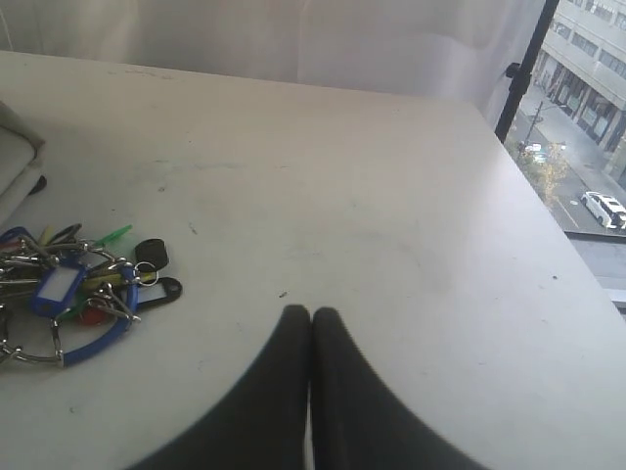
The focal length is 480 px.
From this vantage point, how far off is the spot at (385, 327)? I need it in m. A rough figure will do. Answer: 0.34 m
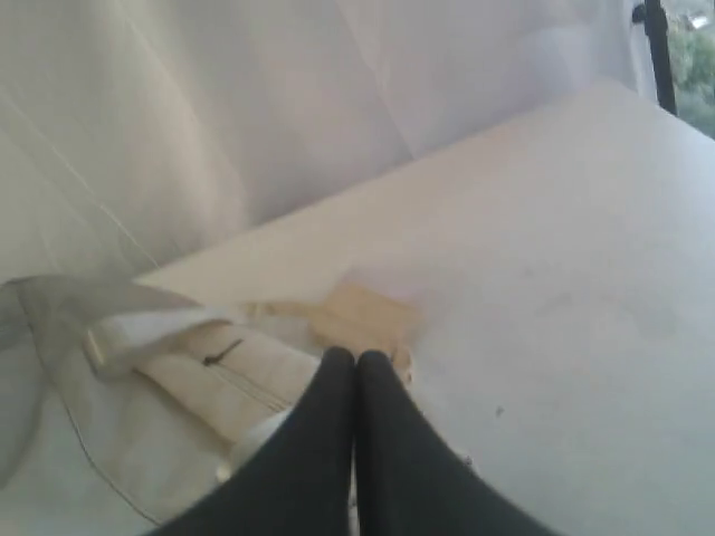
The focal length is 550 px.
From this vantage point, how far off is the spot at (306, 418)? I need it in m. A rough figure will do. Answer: 0.09 m
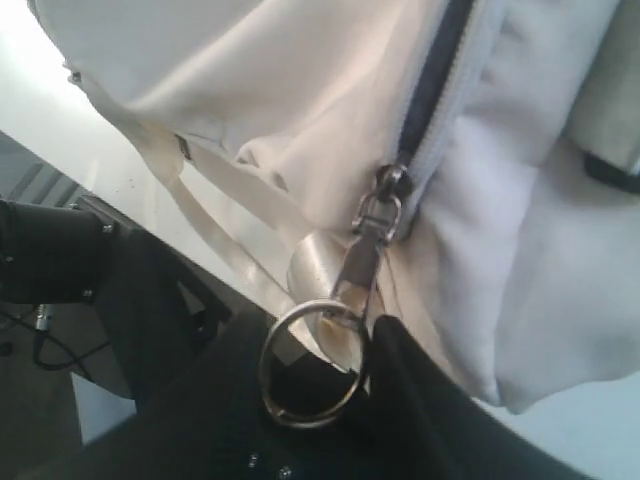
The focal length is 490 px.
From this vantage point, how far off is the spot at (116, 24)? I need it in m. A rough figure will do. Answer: 0.28 m
